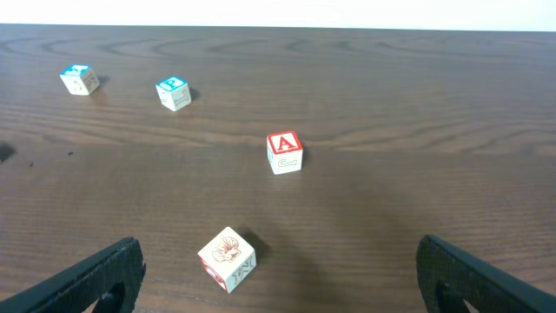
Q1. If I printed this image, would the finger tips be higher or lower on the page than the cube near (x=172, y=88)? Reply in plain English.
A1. The finger tips are lower in the image.

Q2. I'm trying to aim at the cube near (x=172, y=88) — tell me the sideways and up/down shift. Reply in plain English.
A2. Just 13.1 cm to the left and 0.1 cm up.

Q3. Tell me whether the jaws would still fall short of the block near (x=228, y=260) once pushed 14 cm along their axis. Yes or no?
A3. No

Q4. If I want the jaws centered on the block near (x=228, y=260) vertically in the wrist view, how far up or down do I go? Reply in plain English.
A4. About 8.0 cm down.

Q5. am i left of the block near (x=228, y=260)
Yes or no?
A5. No

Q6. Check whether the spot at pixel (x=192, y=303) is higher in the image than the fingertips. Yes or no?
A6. No.

